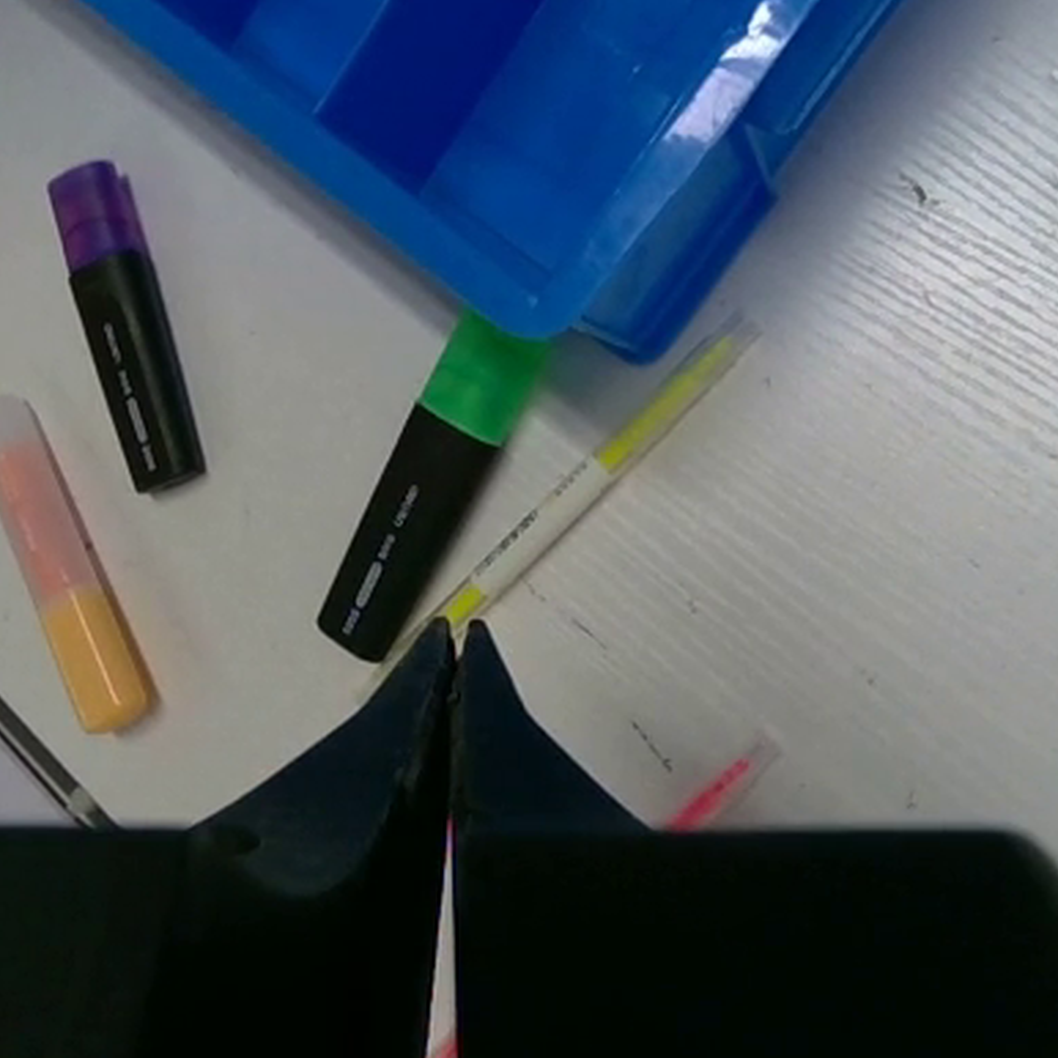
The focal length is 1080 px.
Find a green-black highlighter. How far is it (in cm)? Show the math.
Pixel: (475, 398)
Edges: (387, 463), (466, 505)
Span in pixels = √((466 − 387)² + (505 − 463)²) = 89 px
Actual span ≈ 2.5 cm
Depth = focal length × actual span ÷ span in pixels = 1080 × 2.5 ÷ 89 = 30.3 cm
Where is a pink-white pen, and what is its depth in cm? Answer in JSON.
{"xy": [735, 779], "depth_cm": 27.6}
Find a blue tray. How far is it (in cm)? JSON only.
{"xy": [552, 61], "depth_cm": 28.6}
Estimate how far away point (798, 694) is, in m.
0.270
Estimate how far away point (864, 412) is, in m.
0.263
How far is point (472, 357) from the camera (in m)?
0.287
